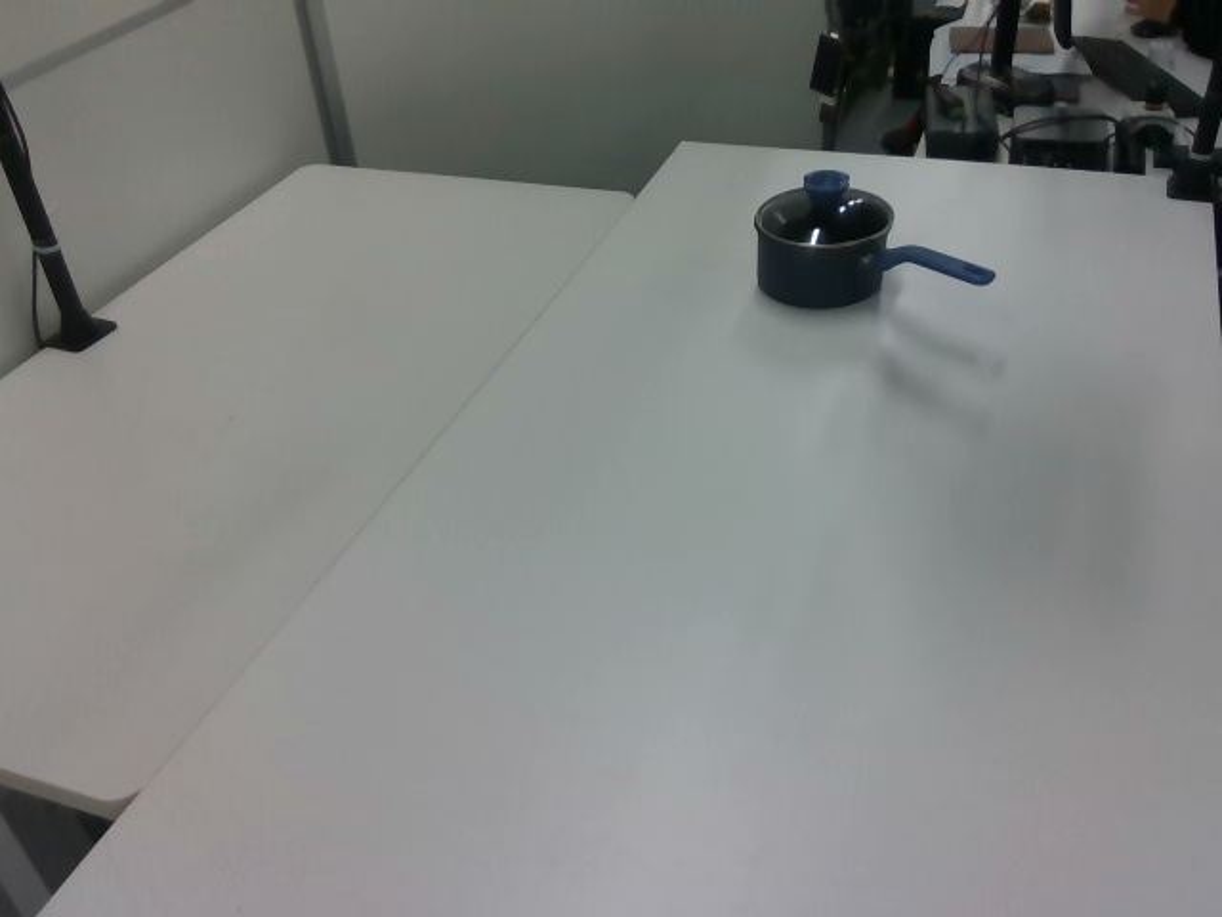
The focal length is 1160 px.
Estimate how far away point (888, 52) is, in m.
1.24
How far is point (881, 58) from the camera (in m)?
1.25
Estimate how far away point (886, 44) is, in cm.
121.9
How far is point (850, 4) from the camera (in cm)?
114.5
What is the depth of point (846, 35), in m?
1.16
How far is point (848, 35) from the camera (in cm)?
116.2
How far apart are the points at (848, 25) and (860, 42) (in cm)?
2.4
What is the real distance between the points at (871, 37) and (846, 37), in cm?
3.1
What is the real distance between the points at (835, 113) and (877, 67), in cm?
9.4
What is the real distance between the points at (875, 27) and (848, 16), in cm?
4.6
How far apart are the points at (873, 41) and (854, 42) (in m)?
0.03
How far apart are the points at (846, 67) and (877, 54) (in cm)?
9.0
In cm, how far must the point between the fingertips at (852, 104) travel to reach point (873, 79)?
4.5
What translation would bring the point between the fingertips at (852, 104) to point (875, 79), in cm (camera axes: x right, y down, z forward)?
2.8, -3.2, 1.5
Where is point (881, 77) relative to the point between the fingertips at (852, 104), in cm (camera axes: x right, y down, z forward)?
3.3, -3.2, 0.9
